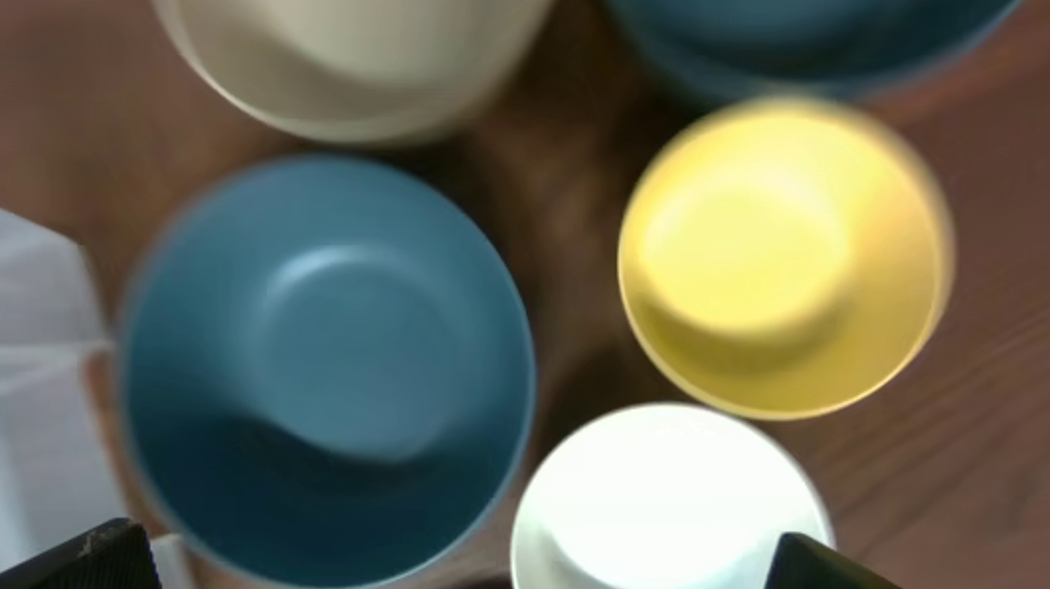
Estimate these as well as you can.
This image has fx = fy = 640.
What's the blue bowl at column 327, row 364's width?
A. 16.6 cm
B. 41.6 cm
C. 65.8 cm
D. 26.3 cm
A
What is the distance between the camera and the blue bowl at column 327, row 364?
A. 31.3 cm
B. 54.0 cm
A
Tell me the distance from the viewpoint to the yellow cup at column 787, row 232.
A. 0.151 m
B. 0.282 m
B
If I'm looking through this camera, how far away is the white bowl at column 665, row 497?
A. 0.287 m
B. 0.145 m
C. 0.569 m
A
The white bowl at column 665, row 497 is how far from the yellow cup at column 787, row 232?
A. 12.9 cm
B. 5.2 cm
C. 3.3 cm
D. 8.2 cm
A
